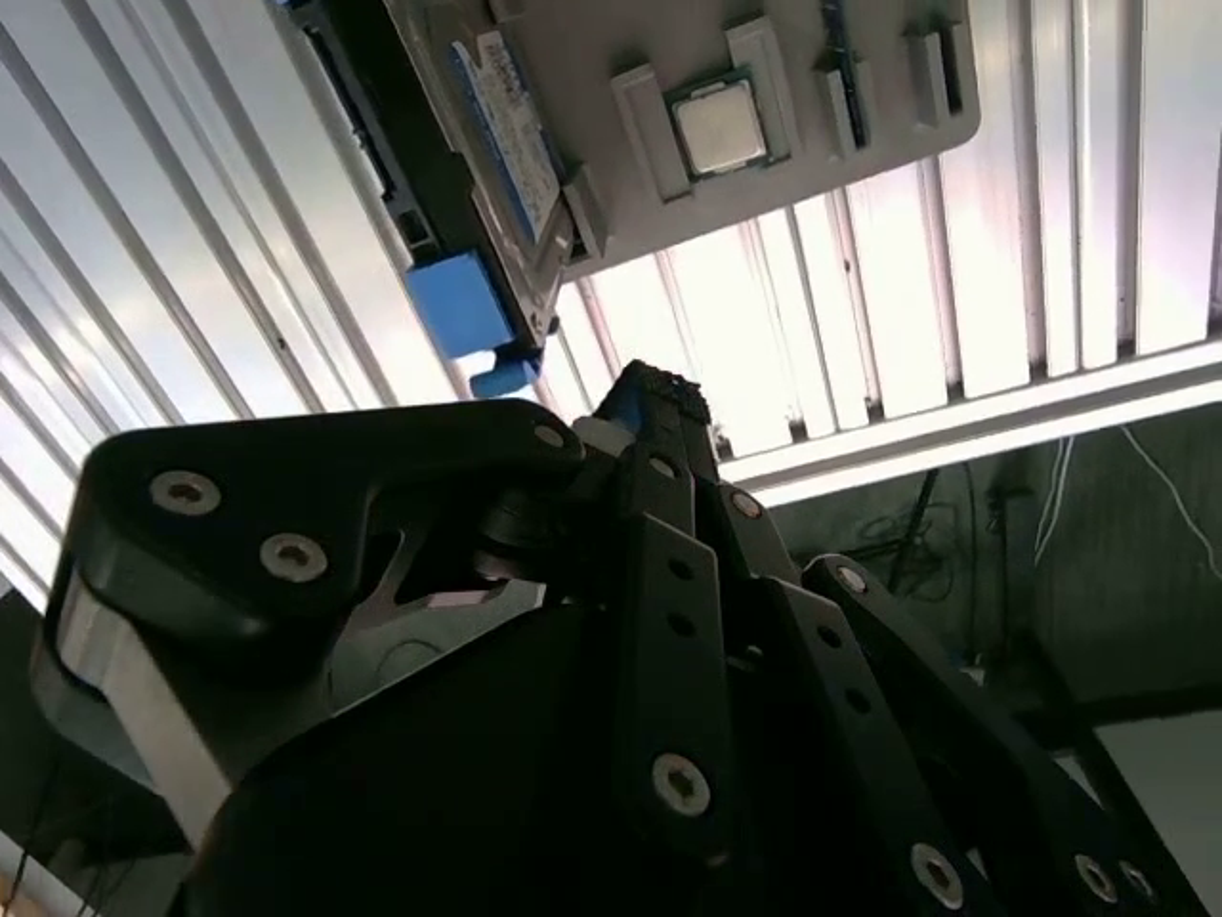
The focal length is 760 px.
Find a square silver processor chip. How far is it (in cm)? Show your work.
Position in the image: (718, 119)
Edge pixels: (709, 85), (730, 169)
Size in the image = sqrt((730 - 709)^2 + (169 - 85)^2) = 87 px
Real size: about 3.3 cm
Distance from the camera = focal length * real size / size in the image = 760 * 3.3 / 87 = 28.8 cm
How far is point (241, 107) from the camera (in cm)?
32.7
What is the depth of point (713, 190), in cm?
32.5
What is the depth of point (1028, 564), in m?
1.453
